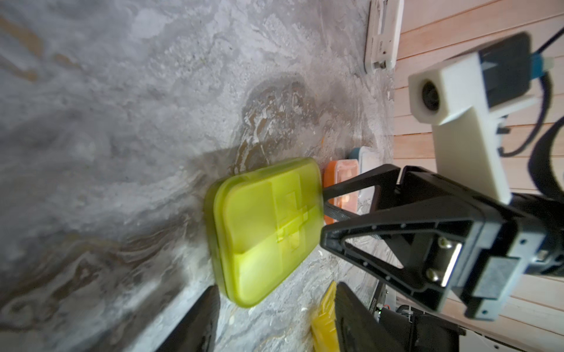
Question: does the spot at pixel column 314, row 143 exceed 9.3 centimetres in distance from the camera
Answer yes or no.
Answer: yes

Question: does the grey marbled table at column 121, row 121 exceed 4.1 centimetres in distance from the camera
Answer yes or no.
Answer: yes

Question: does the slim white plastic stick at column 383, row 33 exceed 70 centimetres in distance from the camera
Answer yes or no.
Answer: no

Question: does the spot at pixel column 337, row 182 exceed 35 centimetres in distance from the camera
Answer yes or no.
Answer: no

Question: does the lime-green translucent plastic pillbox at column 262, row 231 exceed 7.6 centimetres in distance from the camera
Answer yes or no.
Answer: yes

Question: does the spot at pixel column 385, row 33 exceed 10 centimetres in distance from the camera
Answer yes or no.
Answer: yes

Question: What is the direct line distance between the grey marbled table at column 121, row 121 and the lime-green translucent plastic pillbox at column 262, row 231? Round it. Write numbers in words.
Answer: eight centimetres

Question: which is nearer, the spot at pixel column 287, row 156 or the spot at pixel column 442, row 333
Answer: the spot at pixel column 287, row 156

